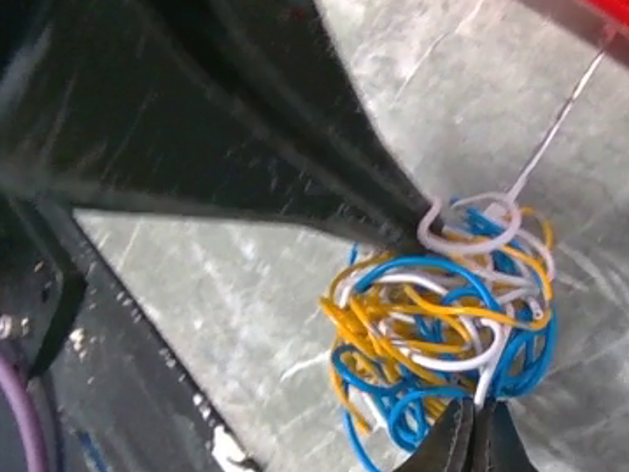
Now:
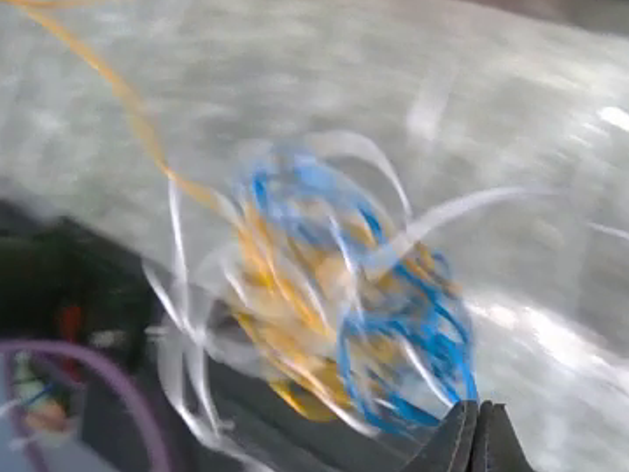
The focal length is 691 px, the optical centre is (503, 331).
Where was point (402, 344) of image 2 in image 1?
out of view
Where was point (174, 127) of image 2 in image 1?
hidden
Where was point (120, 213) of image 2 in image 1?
hidden
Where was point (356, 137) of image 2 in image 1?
hidden
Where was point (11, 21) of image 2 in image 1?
out of view
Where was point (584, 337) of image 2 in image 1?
out of view
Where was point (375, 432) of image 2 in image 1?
out of view
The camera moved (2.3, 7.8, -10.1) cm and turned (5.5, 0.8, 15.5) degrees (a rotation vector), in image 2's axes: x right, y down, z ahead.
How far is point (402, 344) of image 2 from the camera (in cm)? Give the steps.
Match in image 1: out of view, so can't triangulate
Depth ~ 26.0 cm
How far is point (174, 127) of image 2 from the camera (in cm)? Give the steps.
Match in image 1: hidden, so can't triangulate
Depth ~ 37.3 cm
